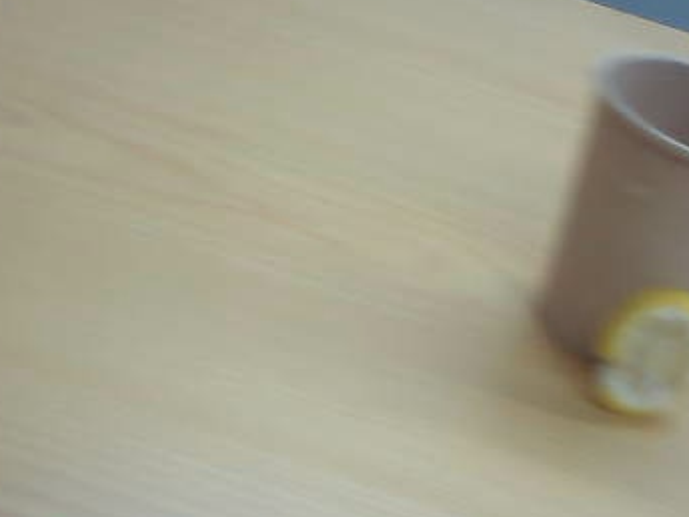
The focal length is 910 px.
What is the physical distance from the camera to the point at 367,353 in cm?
30.3

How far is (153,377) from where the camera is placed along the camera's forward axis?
27.5 centimetres

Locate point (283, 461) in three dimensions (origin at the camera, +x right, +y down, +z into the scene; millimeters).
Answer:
(-18, 58, 258)

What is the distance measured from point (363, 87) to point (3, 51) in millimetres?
165

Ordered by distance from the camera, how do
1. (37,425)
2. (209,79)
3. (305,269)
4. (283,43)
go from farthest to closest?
(283,43) > (209,79) > (305,269) > (37,425)

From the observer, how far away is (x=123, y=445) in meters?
0.252

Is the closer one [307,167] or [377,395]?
[377,395]

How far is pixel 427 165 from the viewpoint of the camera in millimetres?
415

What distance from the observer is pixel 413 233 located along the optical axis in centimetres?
36.8

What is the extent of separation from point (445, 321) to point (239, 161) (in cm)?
11.7

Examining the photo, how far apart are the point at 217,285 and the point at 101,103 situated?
0.124 metres

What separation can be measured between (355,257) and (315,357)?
0.061m

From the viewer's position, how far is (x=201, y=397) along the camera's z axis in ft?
0.895

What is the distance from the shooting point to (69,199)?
0.338 meters

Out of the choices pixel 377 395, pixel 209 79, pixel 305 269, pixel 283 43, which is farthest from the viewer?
pixel 283 43

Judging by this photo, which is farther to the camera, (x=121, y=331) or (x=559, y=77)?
(x=559, y=77)

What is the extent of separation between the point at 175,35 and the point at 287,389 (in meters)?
0.244

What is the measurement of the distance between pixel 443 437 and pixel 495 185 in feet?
0.548

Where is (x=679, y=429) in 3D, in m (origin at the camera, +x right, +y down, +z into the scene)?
(0.116, 0.059, 0.304)

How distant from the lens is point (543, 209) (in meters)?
0.405

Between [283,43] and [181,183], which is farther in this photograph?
[283,43]

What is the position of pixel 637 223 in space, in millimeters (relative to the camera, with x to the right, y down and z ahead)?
(92, -11, 282)

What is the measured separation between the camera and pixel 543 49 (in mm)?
561
